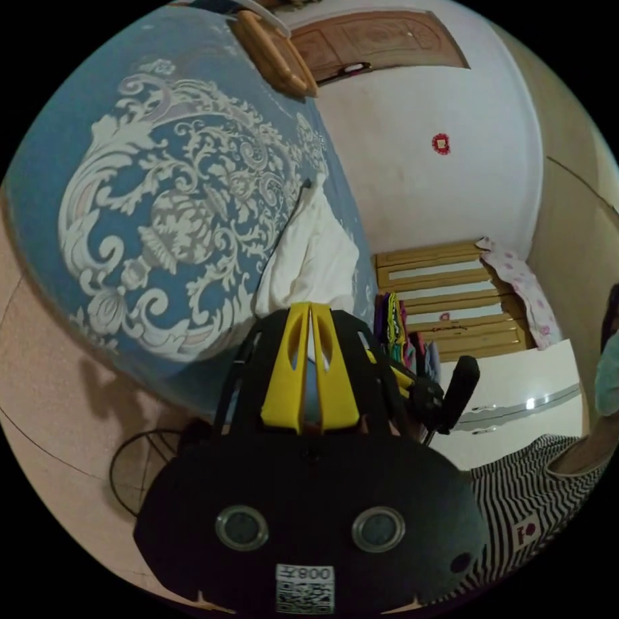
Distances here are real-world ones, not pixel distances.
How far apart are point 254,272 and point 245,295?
4.9 cm

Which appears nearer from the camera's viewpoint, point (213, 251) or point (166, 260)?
point (166, 260)

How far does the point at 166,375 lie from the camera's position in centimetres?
17.7

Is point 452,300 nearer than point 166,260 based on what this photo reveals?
No

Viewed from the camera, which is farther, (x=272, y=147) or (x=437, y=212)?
(x=437, y=212)

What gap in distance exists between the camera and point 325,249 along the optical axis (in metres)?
0.588

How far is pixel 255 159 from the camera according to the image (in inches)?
12.89

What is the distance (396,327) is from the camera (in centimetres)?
133.7

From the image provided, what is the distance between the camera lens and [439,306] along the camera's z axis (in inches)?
106.01

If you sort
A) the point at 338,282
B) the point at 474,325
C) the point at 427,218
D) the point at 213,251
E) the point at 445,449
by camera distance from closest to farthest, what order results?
the point at 213,251
the point at 338,282
the point at 445,449
the point at 474,325
the point at 427,218

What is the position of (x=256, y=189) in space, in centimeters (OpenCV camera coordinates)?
(-10.7, -24.0, 32.9)

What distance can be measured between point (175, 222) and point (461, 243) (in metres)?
4.568

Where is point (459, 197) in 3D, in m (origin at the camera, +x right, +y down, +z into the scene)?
(2.669, -2.008, 2.403)

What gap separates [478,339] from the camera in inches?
80.92

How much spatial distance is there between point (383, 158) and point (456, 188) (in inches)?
55.34

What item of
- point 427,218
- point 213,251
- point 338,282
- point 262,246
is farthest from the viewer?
point 427,218

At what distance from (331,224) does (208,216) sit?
0.518m

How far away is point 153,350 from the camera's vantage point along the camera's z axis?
6.20 inches

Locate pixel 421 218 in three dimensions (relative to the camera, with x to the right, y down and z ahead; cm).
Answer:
(212.4, -174.8, 301.1)

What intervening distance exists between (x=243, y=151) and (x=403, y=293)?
3415 millimetres

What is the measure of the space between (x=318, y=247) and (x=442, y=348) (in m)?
2.644

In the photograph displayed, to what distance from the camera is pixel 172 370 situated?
0.179 metres

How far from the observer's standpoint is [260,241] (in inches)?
13.11
